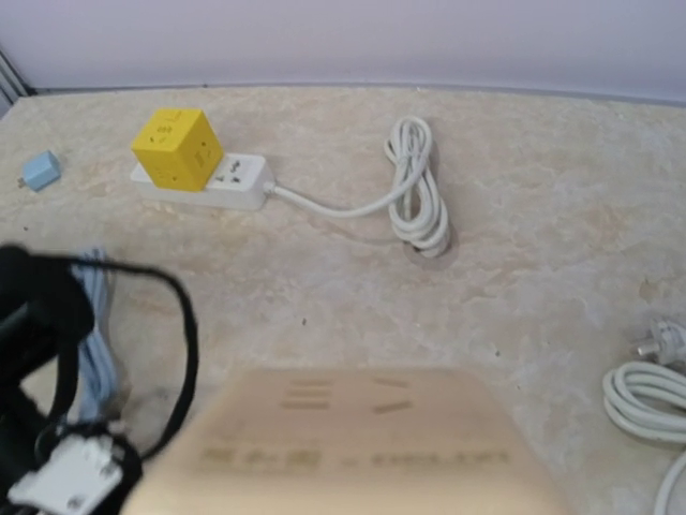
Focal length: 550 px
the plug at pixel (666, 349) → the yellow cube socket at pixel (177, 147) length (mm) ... 438
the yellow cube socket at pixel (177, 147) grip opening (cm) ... 7.7
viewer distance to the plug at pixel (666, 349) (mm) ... 349
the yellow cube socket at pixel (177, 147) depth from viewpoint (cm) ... 49.0
